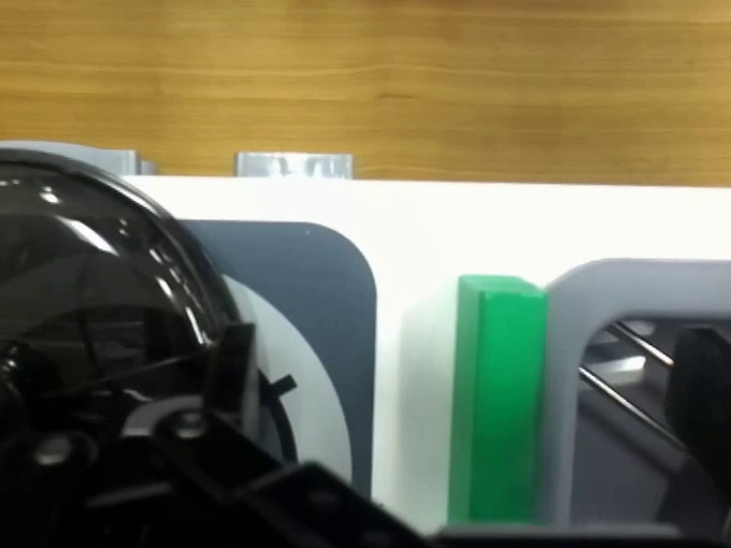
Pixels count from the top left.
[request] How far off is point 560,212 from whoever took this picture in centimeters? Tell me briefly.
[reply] About 20.2 centimetres from the camera.
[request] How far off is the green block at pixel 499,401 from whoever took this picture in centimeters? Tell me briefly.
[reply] About 18.0 centimetres from the camera.
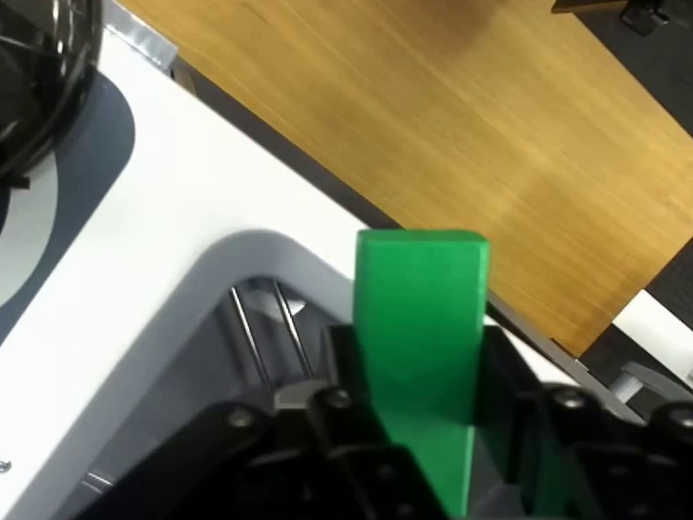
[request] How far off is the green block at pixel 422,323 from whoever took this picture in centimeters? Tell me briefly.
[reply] About 16.0 centimetres from the camera.
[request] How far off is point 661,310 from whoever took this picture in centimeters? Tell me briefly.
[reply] About 133.4 centimetres from the camera.
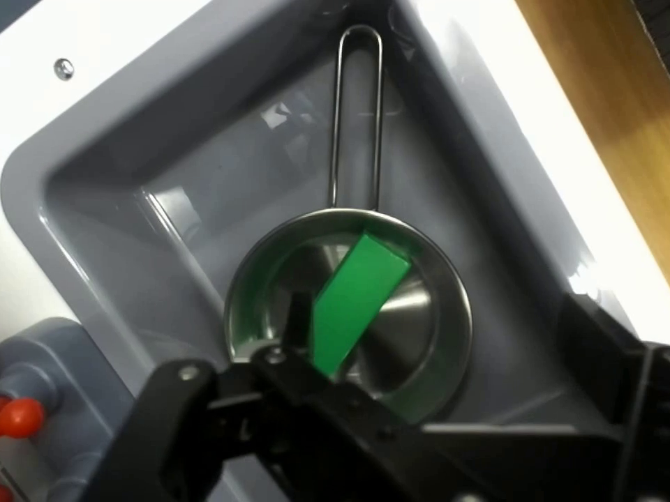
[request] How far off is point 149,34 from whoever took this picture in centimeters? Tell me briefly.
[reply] About 19.1 centimetres from the camera.
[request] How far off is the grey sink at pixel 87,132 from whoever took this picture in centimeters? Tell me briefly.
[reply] About 19.9 centimetres from the camera.
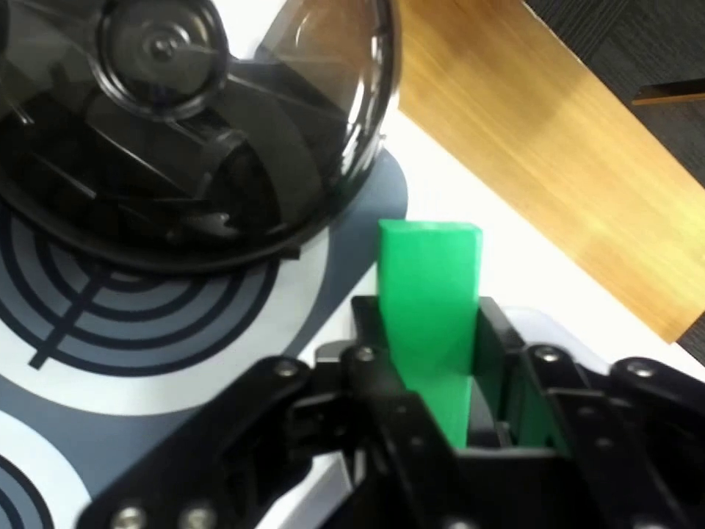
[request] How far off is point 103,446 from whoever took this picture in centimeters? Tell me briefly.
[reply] About 17.6 centimetres from the camera.
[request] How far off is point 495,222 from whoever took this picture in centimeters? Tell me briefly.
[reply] About 17.4 centimetres from the camera.
